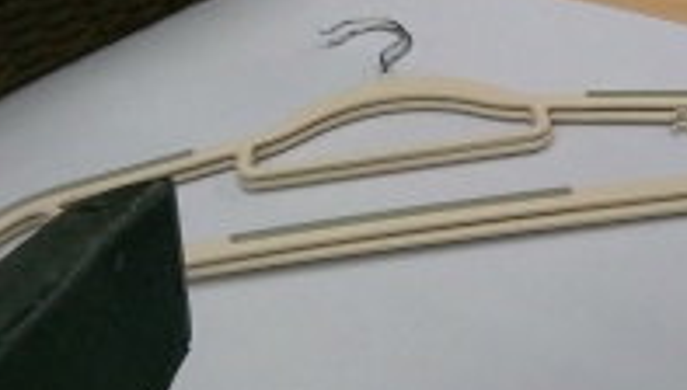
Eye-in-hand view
Measured from the camera, the farther of pixel column 552, row 381 and pixel column 134, row 71 is pixel column 134, row 71.
Between pixel column 395, row 353 and pixel column 674, row 57, the lens is nearest to pixel column 395, row 353.
Measured in 3D, the distance from pixel column 479, row 92 to pixel column 674, row 57 is 0.117 metres.
Out of pixel column 409, row 370 and pixel column 479, row 92, the one further from the camera is pixel column 479, row 92.
